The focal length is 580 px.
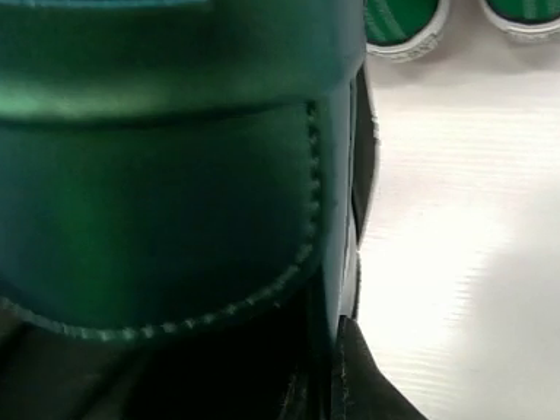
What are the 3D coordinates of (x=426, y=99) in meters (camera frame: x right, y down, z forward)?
(0.100, -0.075, 0.390)

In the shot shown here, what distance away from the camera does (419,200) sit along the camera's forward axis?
0.376 metres

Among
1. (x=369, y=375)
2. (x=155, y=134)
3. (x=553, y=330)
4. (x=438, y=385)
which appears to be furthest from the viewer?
(x=438, y=385)

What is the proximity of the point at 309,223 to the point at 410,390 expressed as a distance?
292 mm

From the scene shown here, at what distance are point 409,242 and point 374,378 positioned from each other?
283mm

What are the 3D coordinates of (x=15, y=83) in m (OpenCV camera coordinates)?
(-0.030, -0.014, 0.071)

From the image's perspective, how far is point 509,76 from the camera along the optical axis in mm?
362

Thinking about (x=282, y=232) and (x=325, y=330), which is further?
(x=325, y=330)

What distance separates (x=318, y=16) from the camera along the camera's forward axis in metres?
0.076

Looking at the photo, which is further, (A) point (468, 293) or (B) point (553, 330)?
(A) point (468, 293)

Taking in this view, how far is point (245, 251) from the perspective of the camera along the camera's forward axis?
89 mm

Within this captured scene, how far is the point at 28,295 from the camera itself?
0.091m

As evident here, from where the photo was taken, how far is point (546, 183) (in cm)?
33.4

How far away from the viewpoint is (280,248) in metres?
0.091

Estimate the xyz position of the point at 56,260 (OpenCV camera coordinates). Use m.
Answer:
(-0.032, 0.007, 0.085)

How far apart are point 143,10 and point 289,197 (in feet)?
0.105

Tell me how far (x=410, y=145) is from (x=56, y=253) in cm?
33.1

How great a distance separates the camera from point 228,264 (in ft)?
0.294

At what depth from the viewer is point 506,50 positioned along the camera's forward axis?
0.367 meters

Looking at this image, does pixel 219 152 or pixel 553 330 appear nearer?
pixel 219 152

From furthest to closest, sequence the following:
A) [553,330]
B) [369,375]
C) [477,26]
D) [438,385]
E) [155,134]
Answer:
1. [477,26]
2. [438,385]
3. [553,330]
4. [369,375]
5. [155,134]

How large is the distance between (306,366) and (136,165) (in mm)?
52
